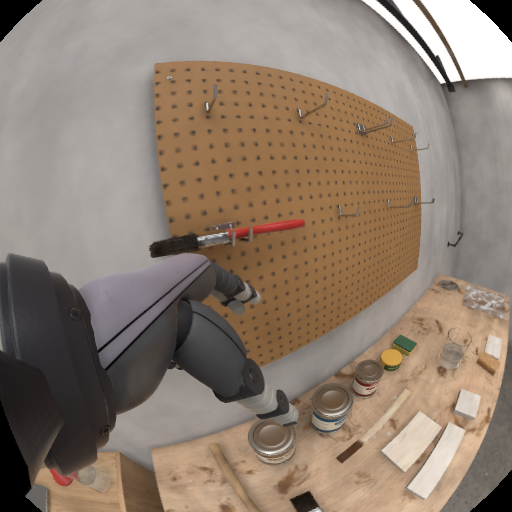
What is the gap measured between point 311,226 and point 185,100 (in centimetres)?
31.9

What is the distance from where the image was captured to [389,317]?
699 millimetres

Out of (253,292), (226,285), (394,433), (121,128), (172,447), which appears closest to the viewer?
(226,285)

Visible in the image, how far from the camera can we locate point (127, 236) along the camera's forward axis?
0.26m

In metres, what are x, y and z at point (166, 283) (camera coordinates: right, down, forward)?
(-0.034, 0.011, 0.071)

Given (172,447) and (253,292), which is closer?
(253,292)

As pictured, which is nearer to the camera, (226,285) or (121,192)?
(226,285)

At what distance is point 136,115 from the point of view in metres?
0.22

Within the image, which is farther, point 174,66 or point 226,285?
point 174,66

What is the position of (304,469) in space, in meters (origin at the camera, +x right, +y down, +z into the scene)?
(0.123, 0.543, 0.291)

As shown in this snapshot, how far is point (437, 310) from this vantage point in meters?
0.73

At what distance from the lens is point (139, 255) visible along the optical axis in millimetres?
278

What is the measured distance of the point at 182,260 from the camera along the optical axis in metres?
0.10

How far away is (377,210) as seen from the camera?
1.536ft

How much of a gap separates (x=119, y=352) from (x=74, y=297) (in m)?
0.02

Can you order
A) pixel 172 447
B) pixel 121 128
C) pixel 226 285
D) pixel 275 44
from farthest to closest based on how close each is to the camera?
pixel 172 447 → pixel 275 44 → pixel 121 128 → pixel 226 285

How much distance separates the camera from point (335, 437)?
1.200ft

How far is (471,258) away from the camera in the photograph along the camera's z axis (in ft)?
4.07

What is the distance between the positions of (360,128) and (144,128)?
47.7 cm

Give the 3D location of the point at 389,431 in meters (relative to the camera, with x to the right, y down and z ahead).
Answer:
(0.378, 0.498, 0.320)

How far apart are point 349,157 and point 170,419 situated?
77.5 centimetres

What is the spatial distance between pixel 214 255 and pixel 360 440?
614mm

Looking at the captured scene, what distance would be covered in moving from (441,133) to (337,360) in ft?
5.26
